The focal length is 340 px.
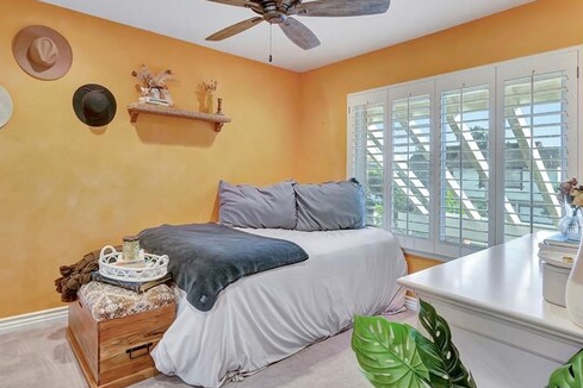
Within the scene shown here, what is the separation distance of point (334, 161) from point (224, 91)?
4.87ft

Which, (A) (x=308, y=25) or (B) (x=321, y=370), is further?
(A) (x=308, y=25)

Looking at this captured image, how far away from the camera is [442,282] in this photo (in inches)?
43.7

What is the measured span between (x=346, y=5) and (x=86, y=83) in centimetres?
221

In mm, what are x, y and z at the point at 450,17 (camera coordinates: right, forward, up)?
(1295, 2791, 1451)

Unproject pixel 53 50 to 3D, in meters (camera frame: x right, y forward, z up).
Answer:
(-1.84, 2.56, 1.11)

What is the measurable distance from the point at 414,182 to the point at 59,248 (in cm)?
309

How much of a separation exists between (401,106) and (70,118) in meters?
2.92

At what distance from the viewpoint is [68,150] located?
108 inches

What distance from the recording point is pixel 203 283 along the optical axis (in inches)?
76.9

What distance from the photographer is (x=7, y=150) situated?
8.13 ft

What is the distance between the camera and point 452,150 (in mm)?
2949

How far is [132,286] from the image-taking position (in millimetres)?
2055

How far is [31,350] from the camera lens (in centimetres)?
230

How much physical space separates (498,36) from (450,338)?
281cm

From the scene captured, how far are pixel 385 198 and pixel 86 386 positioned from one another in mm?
2793

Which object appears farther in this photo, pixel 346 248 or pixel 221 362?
pixel 346 248

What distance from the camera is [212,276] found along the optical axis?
1.96 meters

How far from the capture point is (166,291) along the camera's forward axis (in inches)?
83.8

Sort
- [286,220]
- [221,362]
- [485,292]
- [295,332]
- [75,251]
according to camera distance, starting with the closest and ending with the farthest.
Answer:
[485,292]
[221,362]
[295,332]
[75,251]
[286,220]

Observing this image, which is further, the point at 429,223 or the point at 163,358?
the point at 429,223

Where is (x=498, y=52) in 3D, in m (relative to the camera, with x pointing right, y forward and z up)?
(1.64, 2.72, 1.12)

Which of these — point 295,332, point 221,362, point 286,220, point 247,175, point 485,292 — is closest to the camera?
point 485,292
